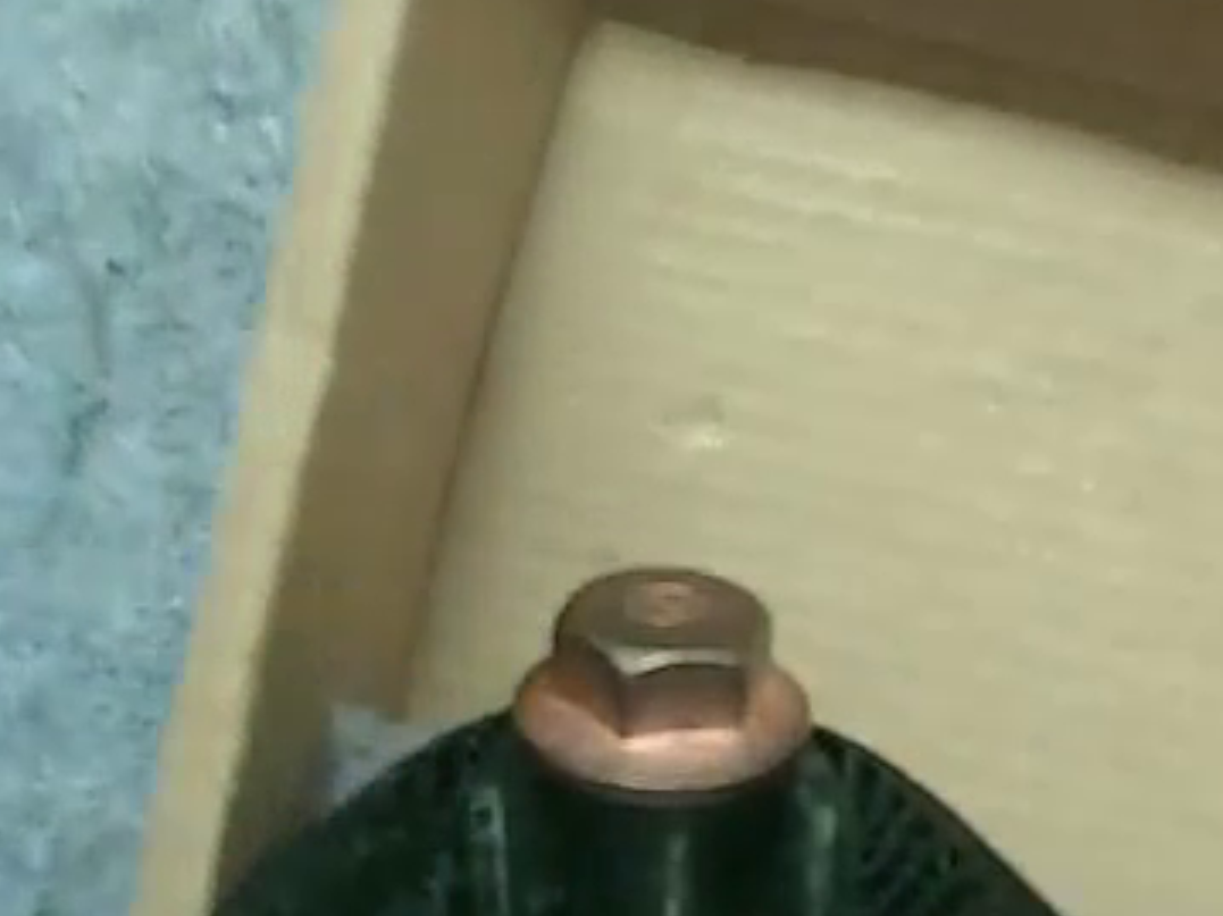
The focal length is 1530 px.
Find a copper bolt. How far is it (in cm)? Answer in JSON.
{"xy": [659, 689], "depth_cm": 10.7}
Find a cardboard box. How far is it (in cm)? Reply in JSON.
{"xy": [1098, 175], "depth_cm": 13.8}
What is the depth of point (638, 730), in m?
0.11
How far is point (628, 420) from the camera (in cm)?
13.8
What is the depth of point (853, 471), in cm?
13.9
